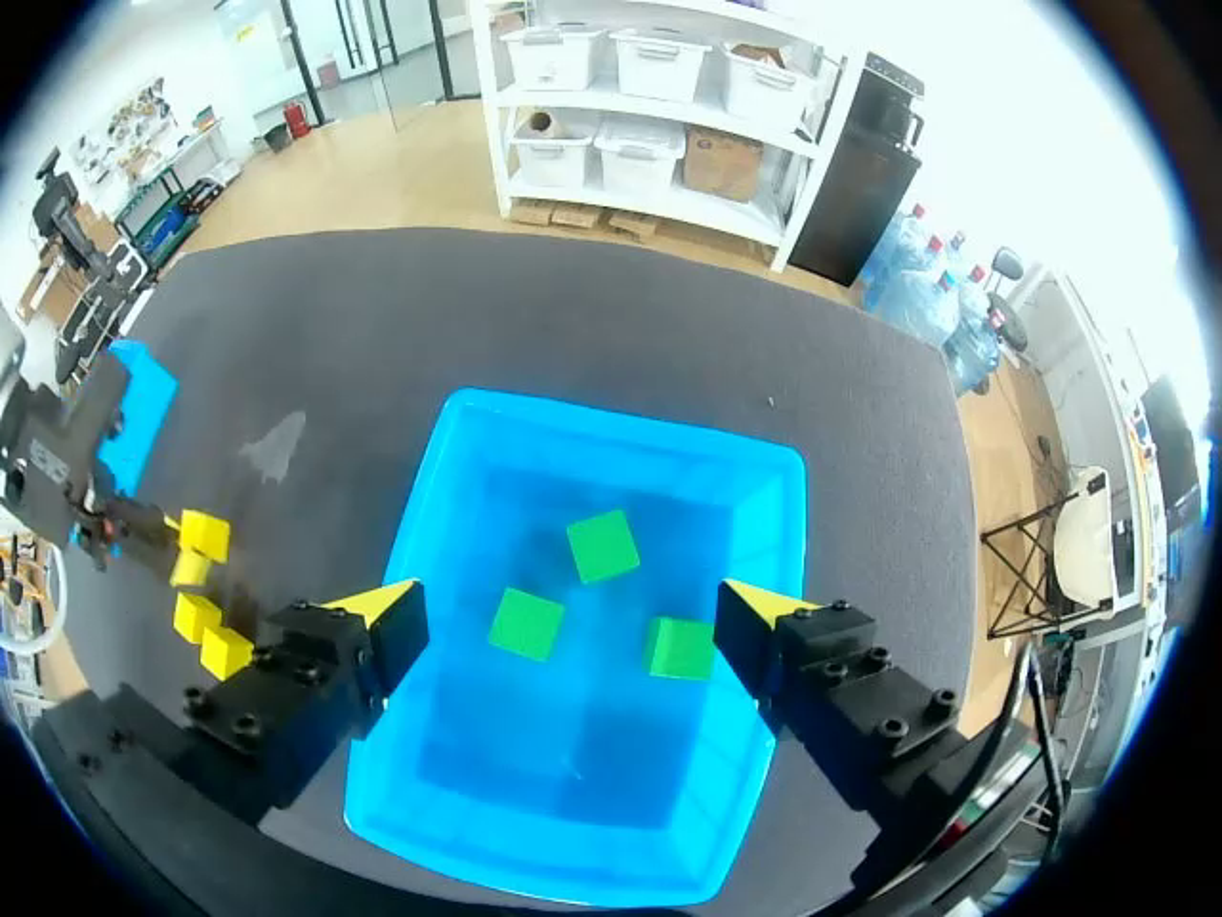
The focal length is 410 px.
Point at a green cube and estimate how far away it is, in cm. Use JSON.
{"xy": [604, 549], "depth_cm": 18.6}
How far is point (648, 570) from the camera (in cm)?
21.1
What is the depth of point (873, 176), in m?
0.836
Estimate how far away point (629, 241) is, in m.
1.329
